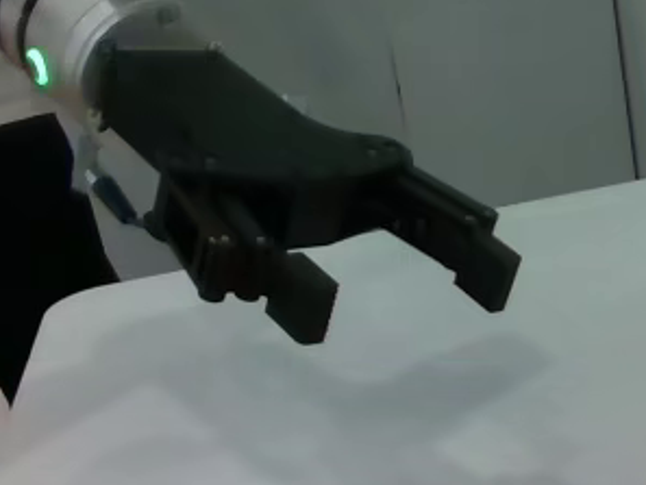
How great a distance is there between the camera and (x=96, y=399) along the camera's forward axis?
60.9 cm

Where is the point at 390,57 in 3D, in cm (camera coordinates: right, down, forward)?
(8.0, -22.3, 157.8)

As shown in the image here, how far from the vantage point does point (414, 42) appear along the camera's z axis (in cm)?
156.5

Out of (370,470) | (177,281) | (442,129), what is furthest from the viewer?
(442,129)

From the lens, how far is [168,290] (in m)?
0.720

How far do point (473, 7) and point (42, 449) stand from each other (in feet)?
3.547

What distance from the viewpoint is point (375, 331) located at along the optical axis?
0.628 m

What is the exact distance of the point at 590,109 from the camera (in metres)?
1.593

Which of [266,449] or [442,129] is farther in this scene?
[442,129]

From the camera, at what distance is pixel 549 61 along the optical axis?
157.1 cm

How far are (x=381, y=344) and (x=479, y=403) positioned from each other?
8.0 cm

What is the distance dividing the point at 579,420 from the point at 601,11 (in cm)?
111.1

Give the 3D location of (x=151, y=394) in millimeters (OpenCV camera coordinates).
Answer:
(-76, 68, 605)

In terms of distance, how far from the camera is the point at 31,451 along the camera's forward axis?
571 millimetres

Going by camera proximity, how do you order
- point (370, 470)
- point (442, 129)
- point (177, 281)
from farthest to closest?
point (442, 129)
point (177, 281)
point (370, 470)

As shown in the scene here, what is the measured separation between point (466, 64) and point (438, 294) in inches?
37.56

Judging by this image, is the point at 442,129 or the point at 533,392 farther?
the point at 442,129

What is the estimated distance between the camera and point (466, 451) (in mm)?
511

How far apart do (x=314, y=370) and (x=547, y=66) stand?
1.047 meters

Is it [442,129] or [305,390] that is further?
[442,129]

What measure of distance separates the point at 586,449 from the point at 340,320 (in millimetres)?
181

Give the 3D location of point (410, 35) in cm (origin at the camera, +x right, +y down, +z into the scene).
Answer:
(10.3, -24.7, 156.2)

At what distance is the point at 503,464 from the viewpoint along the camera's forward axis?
1.634 feet
